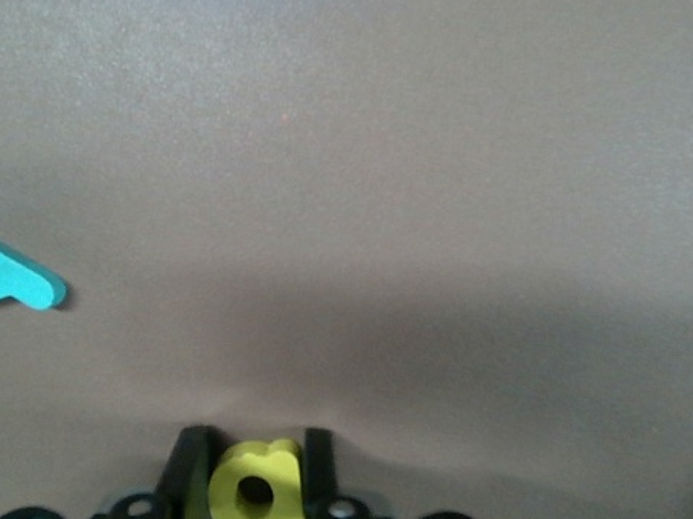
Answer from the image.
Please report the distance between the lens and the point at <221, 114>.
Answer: 146 millimeters
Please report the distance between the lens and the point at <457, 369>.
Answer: 156 millimeters
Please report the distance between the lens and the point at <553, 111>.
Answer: 149 millimeters
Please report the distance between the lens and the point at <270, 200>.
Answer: 149 millimeters
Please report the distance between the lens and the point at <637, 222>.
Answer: 153 millimeters
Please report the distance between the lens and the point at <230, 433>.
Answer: 156 millimeters
